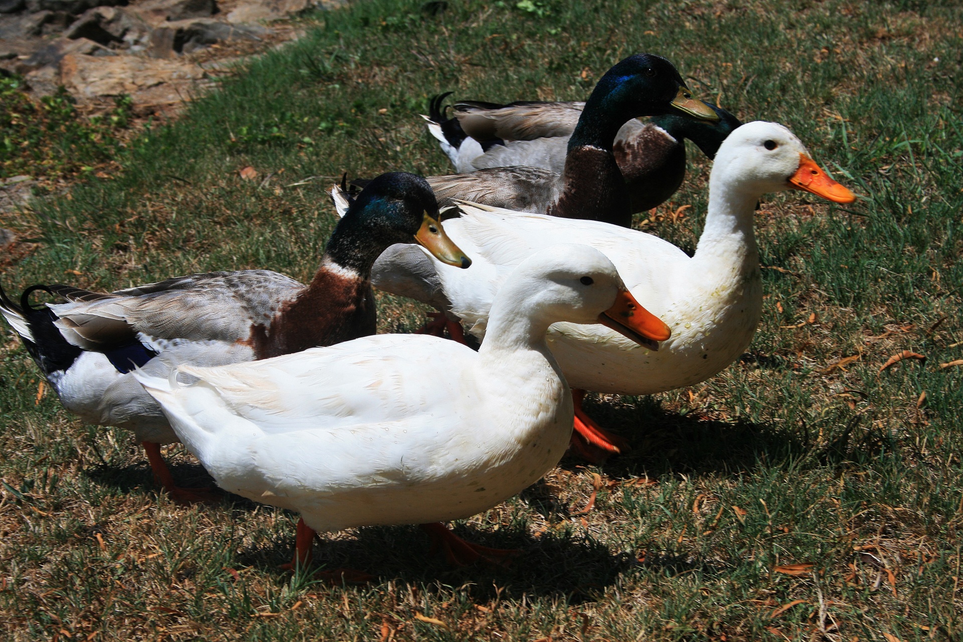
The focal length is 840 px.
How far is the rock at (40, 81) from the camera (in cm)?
755.1
